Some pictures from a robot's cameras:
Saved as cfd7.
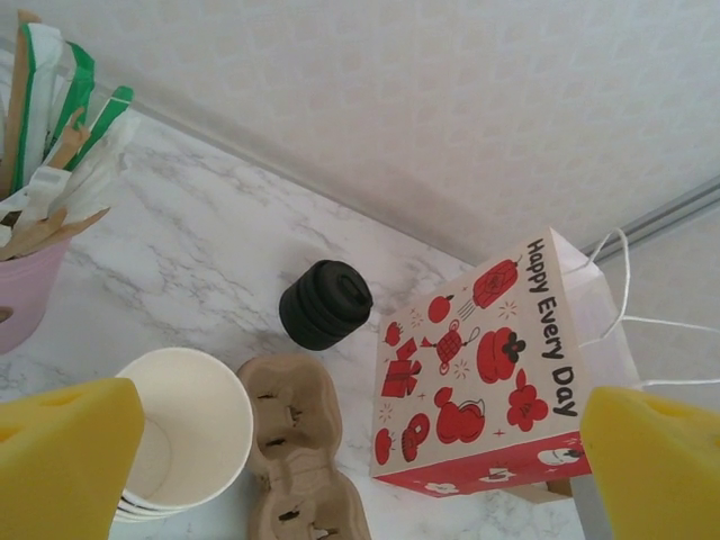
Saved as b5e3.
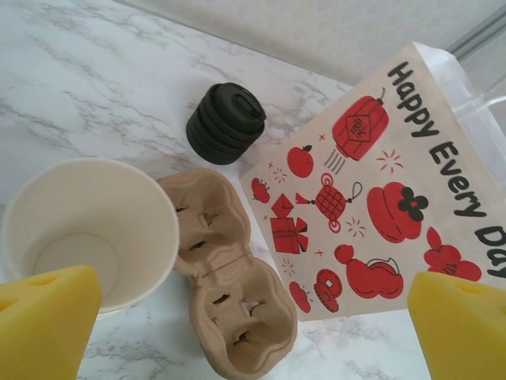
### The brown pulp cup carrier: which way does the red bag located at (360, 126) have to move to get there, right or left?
Left

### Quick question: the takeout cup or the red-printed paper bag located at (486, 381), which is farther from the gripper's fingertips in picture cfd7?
The red-printed paper bag

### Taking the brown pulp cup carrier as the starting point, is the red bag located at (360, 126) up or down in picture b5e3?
Up

